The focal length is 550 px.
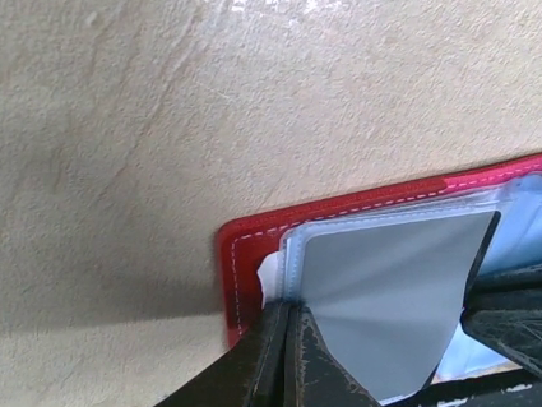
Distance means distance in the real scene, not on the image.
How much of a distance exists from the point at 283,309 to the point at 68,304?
4.9 cm

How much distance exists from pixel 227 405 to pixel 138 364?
0.078 m

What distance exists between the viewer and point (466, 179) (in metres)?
0.137

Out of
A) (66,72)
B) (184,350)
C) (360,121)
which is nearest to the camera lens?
(66,72)

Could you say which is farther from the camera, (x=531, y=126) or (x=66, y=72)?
(x=531, y=126)

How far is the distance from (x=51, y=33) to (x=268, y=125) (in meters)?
0.041

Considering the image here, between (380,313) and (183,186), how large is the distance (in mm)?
75

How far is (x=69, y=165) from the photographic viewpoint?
0.335 ft

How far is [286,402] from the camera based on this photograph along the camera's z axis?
0.274ft

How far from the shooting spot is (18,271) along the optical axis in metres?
0.115

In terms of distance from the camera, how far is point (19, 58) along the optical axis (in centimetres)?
8.7

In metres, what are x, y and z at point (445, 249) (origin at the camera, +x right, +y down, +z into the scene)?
(0.048, 0.013, 0.148)

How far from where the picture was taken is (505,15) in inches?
4.29

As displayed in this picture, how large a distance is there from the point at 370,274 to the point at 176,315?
5.2 cm

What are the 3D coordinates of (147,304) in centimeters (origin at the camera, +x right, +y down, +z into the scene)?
(-3.0, 2.4, 13.4)

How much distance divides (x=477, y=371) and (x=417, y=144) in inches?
5.99

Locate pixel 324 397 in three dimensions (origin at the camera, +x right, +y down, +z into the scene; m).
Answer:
(0.008, 0.029, 0.082)

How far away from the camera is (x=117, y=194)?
109mm

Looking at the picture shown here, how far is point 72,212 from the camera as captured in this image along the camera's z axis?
109 millimetres

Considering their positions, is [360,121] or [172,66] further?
[360,121]

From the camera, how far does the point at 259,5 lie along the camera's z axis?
92 millimetres

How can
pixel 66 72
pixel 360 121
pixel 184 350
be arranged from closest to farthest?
pixel 66 72 < pixel 360 121 < pixel 184 350

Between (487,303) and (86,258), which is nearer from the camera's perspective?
(86,258)
